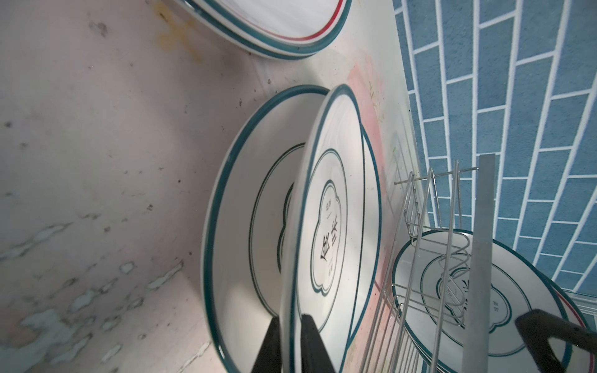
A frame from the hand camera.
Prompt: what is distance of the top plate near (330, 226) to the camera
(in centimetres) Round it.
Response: The top plate near (330, 226) sits about 15 centimetres away.

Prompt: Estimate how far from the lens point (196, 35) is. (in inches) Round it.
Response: About 4 inches from the camera.

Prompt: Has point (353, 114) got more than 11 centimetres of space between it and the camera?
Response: yes

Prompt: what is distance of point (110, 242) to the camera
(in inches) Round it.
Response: Roughly 3 inches from the viewpoint.

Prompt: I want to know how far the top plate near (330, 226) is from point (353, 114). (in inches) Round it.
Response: About 3 inches apart.

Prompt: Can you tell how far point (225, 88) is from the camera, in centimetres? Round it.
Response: Looks like 11 centimetres.

